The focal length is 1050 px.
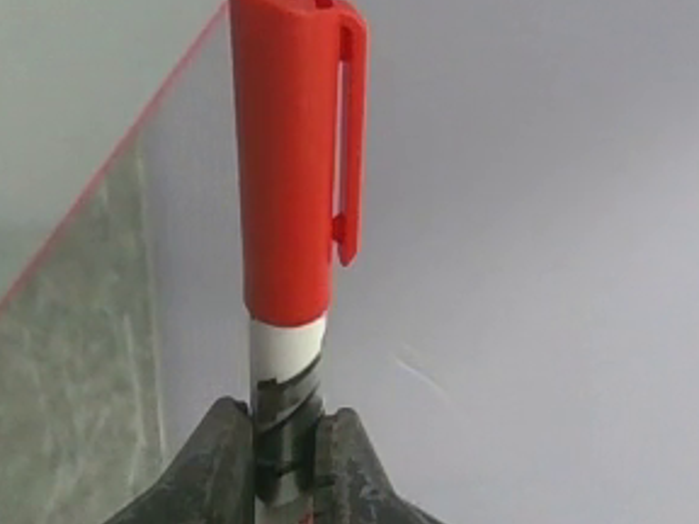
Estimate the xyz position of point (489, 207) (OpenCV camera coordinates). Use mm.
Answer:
(108, -42, 818)

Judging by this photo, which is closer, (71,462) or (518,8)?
(71,462)

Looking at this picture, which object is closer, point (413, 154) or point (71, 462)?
point (71, 462)

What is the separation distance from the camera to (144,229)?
0.846m

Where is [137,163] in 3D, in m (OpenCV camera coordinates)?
(-0.172, -0.079, 0.850)

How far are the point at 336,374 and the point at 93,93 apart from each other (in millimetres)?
449

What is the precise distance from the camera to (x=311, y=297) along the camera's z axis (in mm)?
124

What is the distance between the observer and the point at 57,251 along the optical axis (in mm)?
708

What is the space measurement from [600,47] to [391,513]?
750mm

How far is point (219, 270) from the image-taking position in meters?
0.888

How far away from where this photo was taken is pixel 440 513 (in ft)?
2.641

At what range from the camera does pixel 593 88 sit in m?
0.802

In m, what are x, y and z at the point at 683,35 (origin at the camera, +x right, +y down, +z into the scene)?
(0.247, -0.168, 0.785)

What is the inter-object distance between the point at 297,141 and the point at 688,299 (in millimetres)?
701

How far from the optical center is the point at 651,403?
0.767m

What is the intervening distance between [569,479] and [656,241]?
188 mm

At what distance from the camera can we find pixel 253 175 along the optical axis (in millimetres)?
116

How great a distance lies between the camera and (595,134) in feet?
2.617

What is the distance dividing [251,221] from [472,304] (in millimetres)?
705

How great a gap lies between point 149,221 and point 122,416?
0.167 m
